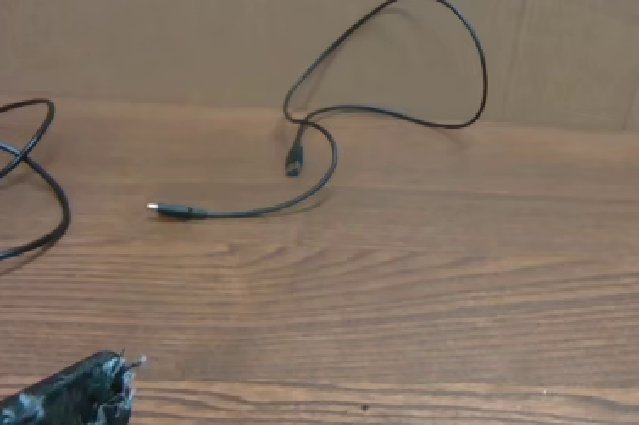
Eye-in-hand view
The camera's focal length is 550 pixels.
the small plug at [173, 210] side relative to gripper (left/right): Left
the small plug at [173, 210] ahead of fingertips along the tool axis: 11.7 inches
